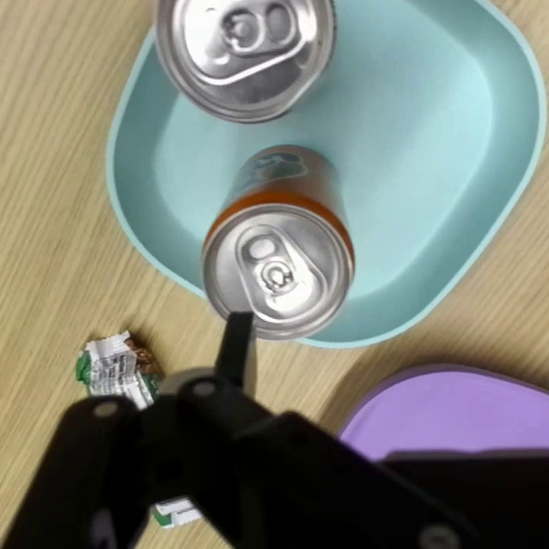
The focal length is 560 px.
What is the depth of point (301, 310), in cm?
20.2
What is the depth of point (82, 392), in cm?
35.4
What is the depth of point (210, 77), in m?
0.17
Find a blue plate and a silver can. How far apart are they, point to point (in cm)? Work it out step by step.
Blue plate: at (425, 130), depth ≈ 29.2 cm
Silver can: at (246, 56), depth ≈ 17.3 cm
Gap in the image plane ≈ 8.3 cm
Depth gap = 29.2 - 17.3 = 11.9 cm
Total distance = √(gap in the image plane² + depth gap²) = √(8.3² + 11.9²) = 14.5 cm
